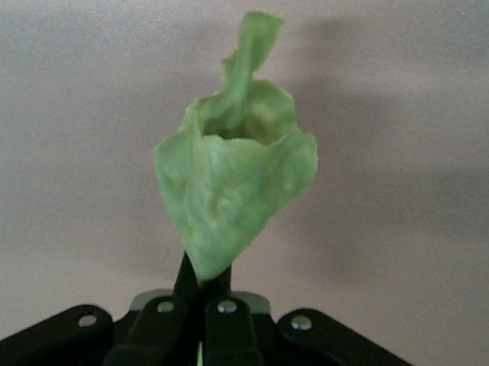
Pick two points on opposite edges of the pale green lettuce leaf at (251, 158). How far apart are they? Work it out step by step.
Physical size ~ 4.1 cm
Edges: (185, 114), (302, 193)
Size in pixels = sqrt((302 - 185)**2 + (193 - 114)**2) = 141 px
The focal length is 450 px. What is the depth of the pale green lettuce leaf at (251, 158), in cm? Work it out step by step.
Distance from the camera = focal length * physical size / size in pixels = 450 * 4.1 / 141 = 13.1 cm
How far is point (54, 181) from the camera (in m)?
0.263
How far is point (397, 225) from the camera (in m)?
0.234
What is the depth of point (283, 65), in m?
0.224
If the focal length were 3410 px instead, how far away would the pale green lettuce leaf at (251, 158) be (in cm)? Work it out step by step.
Distance from the camera = focal length * physical size / size in pixels = 3410 * 4.1 / 141 = 99.2 cm
